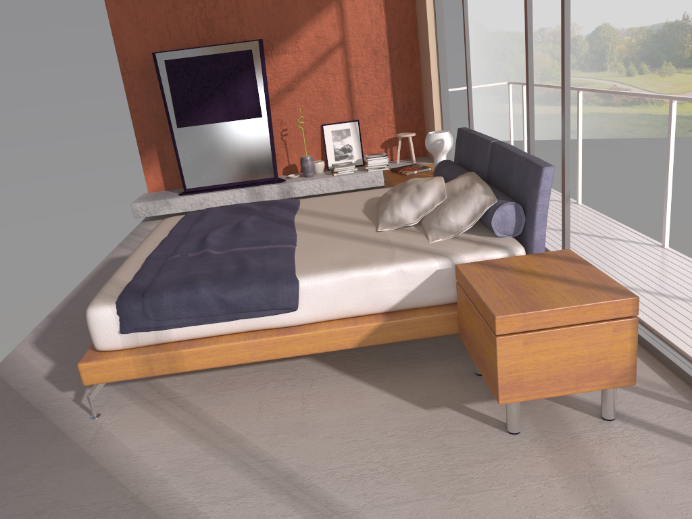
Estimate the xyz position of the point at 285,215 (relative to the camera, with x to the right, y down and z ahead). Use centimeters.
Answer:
(-42, -30, 412)

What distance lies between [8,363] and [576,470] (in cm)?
334

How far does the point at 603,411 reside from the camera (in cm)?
250

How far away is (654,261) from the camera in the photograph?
3890 millimetres

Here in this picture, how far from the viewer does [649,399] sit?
8.56ft

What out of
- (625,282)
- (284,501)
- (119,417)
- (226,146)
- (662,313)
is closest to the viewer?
(284,501)

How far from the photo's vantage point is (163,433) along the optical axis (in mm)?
2806

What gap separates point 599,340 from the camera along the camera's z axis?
91.9 inches

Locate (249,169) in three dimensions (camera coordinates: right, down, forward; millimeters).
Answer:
(-1110, -1040, 6909)

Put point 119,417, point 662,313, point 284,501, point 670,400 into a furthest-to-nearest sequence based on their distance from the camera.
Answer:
point 662,313
point 119,417
point 670,400
point 284,501

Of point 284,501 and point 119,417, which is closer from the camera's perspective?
point 284,501

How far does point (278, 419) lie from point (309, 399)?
0.21m

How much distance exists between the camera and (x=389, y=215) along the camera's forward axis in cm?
363

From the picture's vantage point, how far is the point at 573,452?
234 centimetres

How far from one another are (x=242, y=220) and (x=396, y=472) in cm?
211

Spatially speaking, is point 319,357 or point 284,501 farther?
point 319,357

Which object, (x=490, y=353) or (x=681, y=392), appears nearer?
(x=490, y=353)

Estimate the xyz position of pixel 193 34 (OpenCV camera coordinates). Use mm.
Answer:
(-1746, -2582, 6865)

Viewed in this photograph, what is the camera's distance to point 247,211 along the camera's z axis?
4.28m

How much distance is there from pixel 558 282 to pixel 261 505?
1.49 metres

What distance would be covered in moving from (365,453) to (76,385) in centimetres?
182

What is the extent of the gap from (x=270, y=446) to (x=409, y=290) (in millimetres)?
998

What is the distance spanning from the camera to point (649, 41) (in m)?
19.9
